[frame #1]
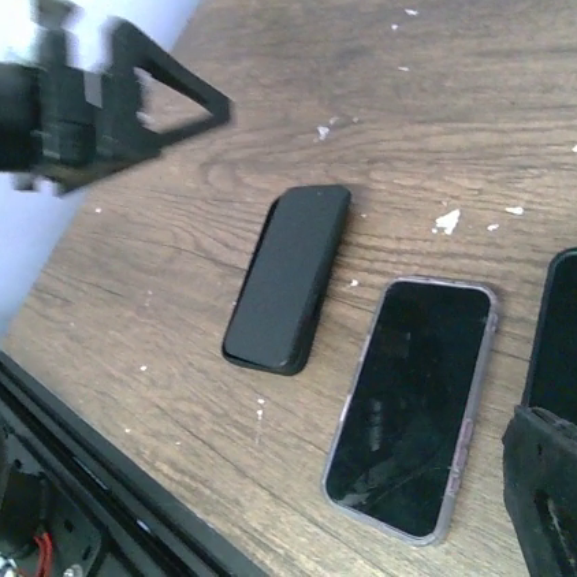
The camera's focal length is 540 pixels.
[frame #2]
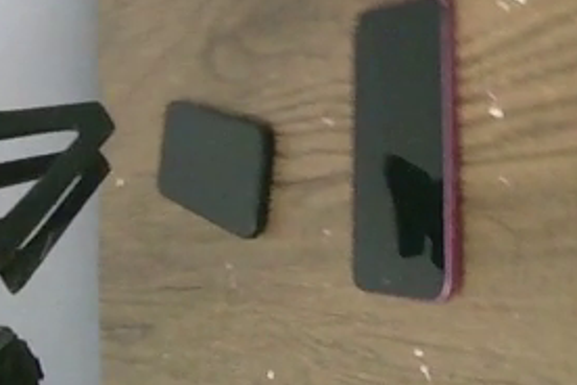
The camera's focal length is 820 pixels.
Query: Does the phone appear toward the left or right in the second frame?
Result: right
